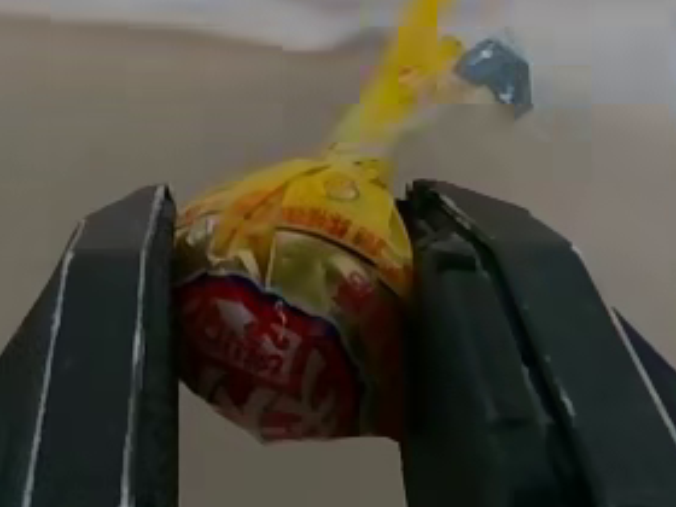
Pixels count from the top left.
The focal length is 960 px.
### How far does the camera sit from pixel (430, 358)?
7.7 centimeters

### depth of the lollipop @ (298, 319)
7.8 centimeters

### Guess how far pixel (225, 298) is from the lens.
7.9 centimeters

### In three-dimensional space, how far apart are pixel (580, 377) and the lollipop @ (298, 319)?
2.2 centimeters

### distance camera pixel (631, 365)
7.0 centimeters

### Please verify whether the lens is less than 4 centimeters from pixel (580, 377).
nope

